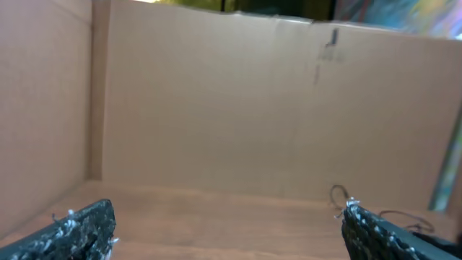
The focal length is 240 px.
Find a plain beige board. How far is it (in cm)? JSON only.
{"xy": [253, 112], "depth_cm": 99.3}
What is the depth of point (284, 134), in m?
1.012
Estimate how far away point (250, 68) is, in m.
0.961
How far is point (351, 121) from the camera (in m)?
1.005
